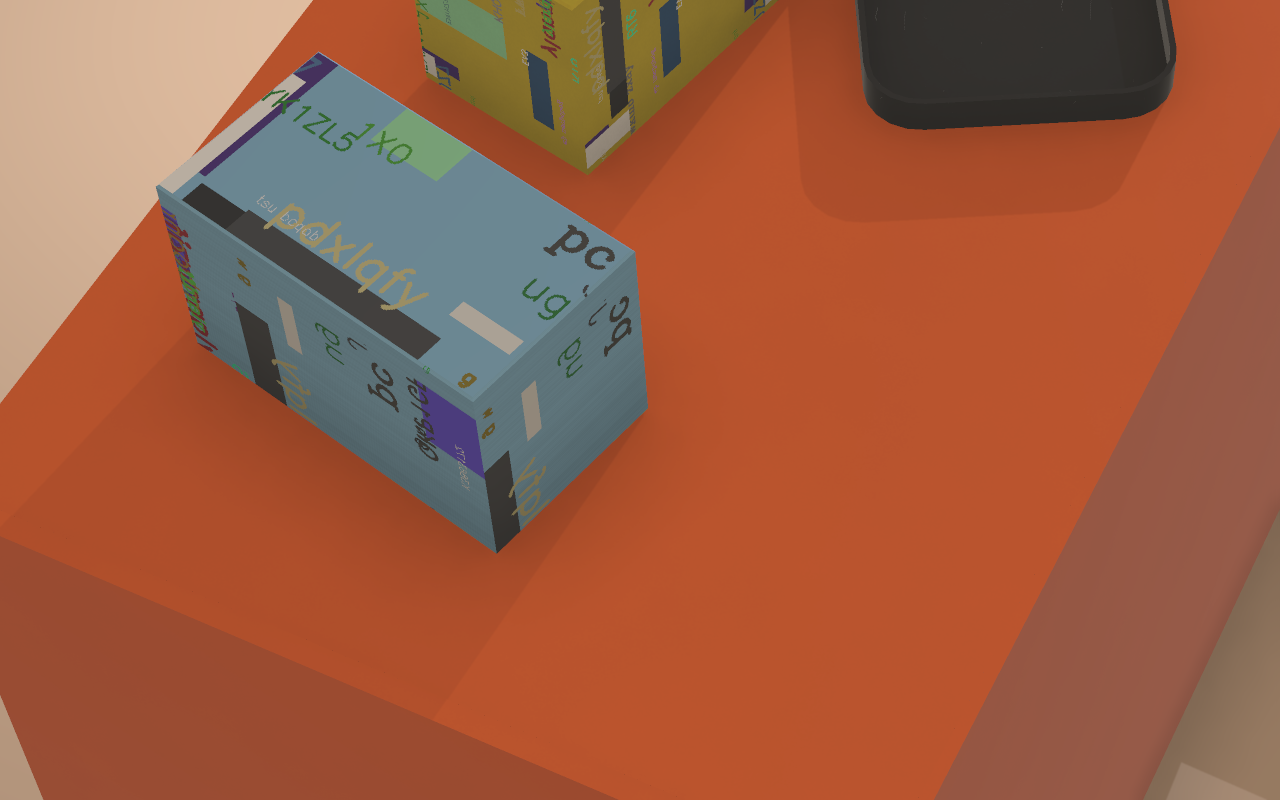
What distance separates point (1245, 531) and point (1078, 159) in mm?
325

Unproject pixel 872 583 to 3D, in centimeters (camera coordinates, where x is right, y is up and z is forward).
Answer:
(6.7, -5.3, 89.4)

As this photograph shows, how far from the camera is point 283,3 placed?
5.123ft

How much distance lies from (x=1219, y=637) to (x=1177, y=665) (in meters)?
0.098

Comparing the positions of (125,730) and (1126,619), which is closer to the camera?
(125,730)

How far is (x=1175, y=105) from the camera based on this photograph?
99.9 centimetres

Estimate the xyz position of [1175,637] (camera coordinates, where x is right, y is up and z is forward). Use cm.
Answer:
(20.5, -9.1, 118.3)

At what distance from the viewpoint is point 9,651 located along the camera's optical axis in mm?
984

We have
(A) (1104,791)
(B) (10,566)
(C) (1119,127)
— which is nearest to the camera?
(B) (10,566)

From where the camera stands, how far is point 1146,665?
113.8 cm

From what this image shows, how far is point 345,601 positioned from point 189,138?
651 millimetres

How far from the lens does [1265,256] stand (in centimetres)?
105.8

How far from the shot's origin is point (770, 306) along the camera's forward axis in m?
0.958

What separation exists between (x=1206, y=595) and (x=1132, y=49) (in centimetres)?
29.3

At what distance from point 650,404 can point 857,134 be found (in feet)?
0.412

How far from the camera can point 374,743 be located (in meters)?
0.904

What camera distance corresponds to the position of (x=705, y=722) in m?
0.869

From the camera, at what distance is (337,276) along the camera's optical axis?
87.5 cm

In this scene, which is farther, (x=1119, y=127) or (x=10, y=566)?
(x=1119, y=127)

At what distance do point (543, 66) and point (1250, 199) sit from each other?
229 mm

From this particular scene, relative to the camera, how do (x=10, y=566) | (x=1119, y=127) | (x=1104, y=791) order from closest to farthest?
(x=10, y=566), (x=1119, y=127), (x=1104, y=791)

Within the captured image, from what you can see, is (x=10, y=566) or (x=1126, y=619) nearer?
(x=10, y=566)

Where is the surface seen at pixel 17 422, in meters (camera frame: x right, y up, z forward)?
(-0.190, -0.007, 0.946)
